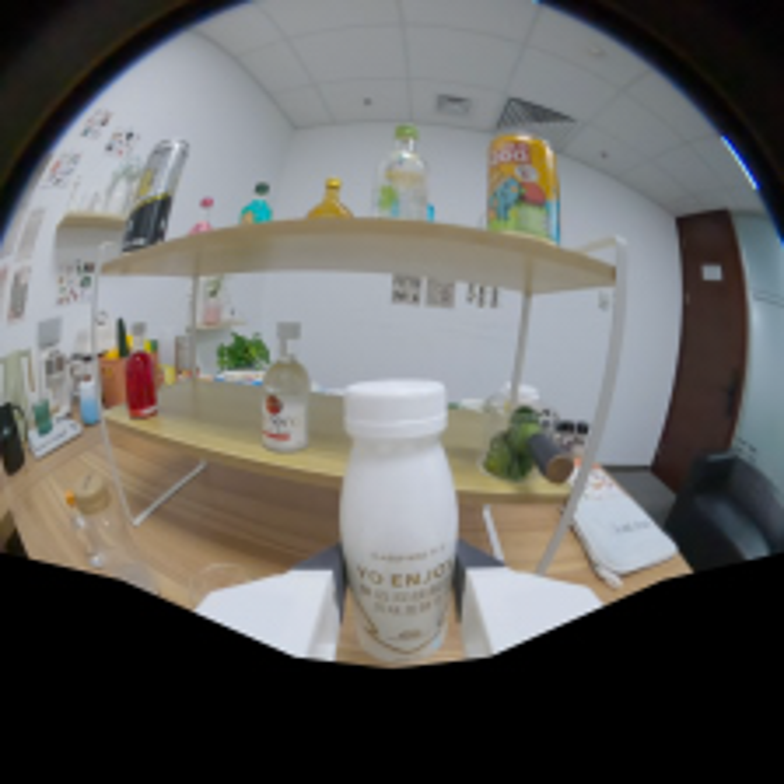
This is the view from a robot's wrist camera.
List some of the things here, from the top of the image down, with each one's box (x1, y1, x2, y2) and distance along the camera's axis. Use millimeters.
- clear glass bottle: [371, 126, 427, 220], 167 mm
- yellow drink can: [486, 133, 560, 245], 145 mm
- yellow glass bottle: [308, 178, 354, 217], 279 mm
- clear glass bottle: [238, 182, 273, 224], 283 mm
- wooden two-tier shelf: [102, 217, 616, 504], 263 mm
- green plant: [203, 276, 224, 298], 1263 mm
- pink bottle: [203, 298, 220, 326], 1325 mm
- clear glass bottle: [262, 322, 312, 452], 211 mm
- red bottle: [126, 322, 158, 420], 233 mm
- green plant: [217, 332, 270, 371], 1370 mm

